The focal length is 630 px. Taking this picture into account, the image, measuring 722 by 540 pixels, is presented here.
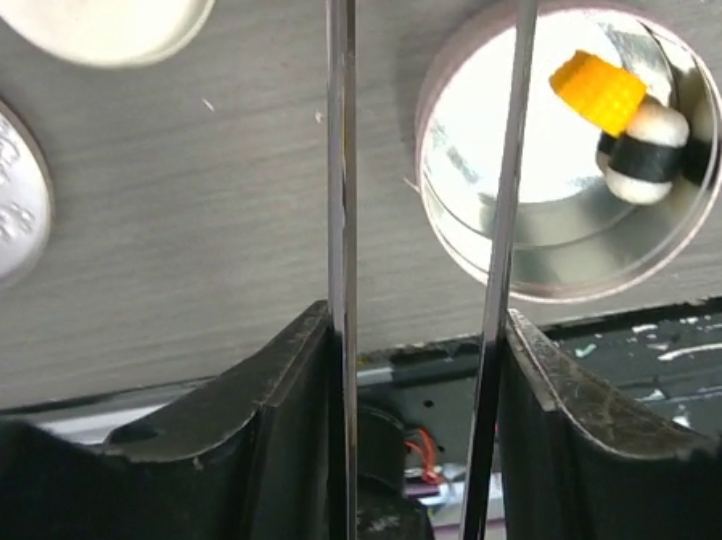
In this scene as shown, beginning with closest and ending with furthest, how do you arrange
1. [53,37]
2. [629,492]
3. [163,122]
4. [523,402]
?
[629,492], [523,402], [53,37], [163,122]

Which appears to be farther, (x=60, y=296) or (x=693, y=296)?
(x=60, y=296)

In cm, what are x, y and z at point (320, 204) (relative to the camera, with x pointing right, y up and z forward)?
(-2.2, 3.6, 35.2)

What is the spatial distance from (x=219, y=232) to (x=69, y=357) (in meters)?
0.138

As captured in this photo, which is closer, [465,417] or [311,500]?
[311,500]

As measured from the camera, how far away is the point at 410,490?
0.444 m

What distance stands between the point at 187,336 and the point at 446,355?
16.1 cm

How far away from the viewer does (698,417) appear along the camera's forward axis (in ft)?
1.315

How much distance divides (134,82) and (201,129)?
39 mm

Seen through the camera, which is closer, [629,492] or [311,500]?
[629,492]

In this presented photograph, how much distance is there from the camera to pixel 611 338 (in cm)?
38.0

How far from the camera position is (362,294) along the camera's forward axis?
37.8 centimetres

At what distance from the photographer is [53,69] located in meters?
0.326

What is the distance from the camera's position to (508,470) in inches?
4.38

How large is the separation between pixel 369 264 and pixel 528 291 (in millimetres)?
101

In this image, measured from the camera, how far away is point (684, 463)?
0.043 metres

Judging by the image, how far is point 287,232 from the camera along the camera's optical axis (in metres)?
0.361

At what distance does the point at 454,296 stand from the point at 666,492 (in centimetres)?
32.9

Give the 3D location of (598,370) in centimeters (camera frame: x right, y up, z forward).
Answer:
(15.1, -6.4, 39.1)

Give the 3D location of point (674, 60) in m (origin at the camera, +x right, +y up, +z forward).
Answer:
(0.145, 0.097, 0.274)

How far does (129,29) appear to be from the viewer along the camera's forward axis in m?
0.290

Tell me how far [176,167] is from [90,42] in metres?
0.076

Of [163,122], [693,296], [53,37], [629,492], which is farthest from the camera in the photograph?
[693,296]
